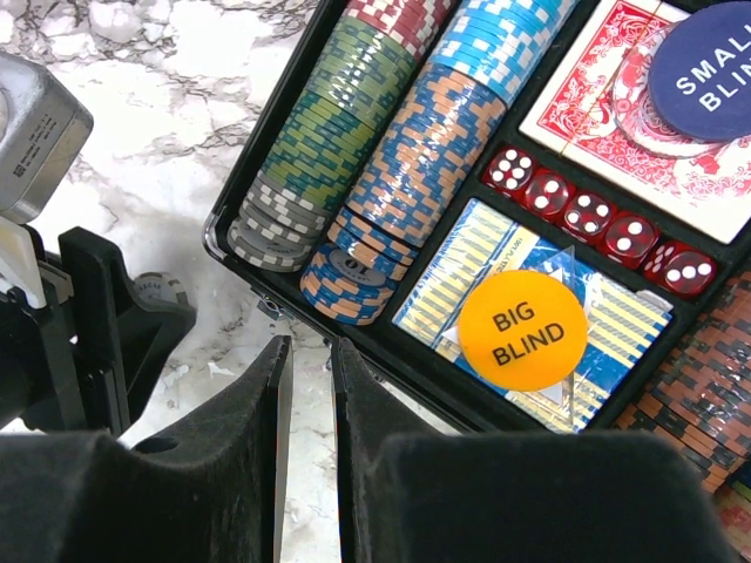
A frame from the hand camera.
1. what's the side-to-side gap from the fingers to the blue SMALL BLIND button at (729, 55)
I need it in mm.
146 millimetres to the right
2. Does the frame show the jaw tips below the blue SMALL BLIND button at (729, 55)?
yes
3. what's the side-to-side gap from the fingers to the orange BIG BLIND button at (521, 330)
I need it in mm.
80 millimetres to the right
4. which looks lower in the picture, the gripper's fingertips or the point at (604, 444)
the point at (604, 444)
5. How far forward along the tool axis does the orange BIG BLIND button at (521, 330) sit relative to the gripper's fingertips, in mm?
around 34 millimetres
